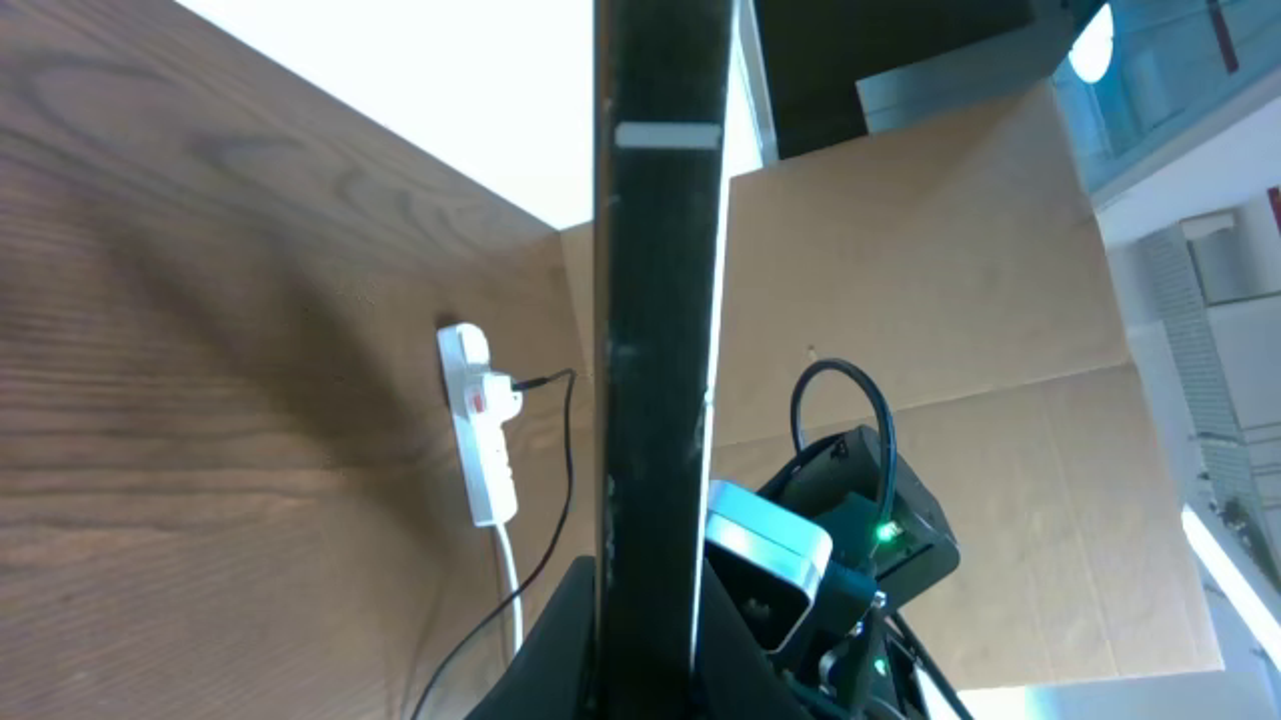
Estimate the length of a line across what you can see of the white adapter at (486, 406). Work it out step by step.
Actual size ≈ 20.5 cm
Opposite edges: (469, 324), (509, 518)
Apparent size = √((509 - 469)² + (518 - 324)²) = 198 px
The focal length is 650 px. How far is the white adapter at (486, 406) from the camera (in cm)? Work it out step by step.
Depth = focal length · actual size / apparent size = 650 · 20.5 / 198 = 67.3 cm
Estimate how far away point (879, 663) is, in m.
0.294
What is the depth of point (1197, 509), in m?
2.905
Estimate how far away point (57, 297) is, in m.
0.325
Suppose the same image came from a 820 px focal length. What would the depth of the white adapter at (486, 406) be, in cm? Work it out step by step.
Depth = focal length · actual size / apparent size = 820 · 20.5 / 198 = 84.9 cm
